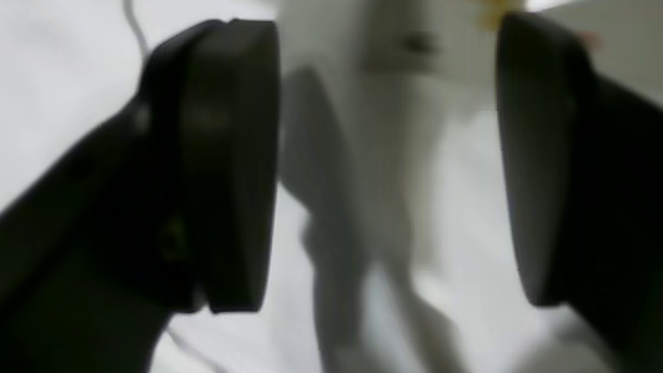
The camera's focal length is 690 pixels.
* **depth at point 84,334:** 0.077 m
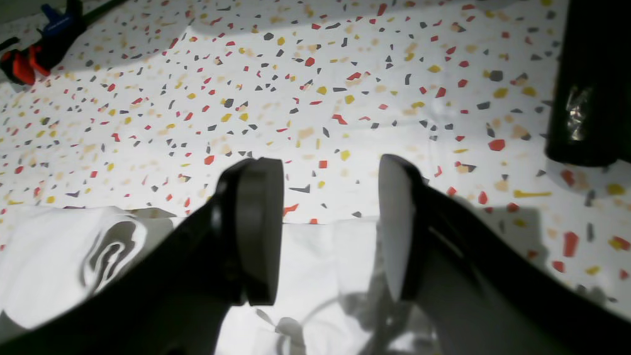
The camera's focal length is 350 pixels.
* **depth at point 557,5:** 0.363 m
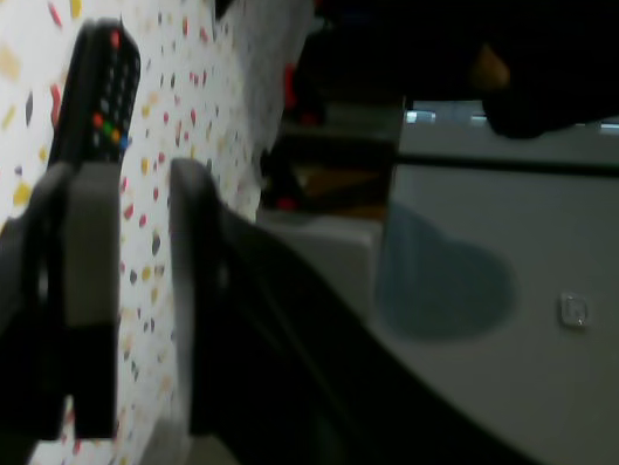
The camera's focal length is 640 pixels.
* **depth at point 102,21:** 0.301 m
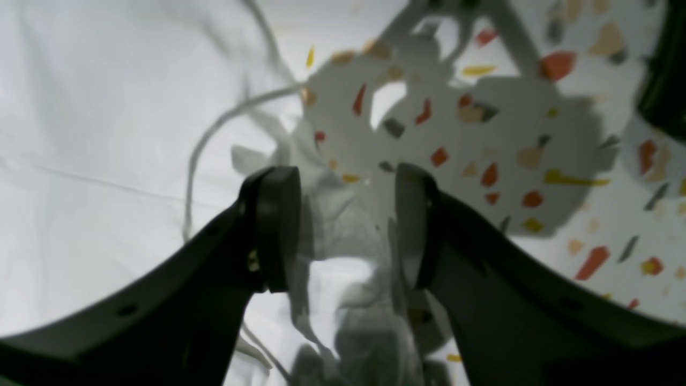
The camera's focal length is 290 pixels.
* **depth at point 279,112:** 0.139 m
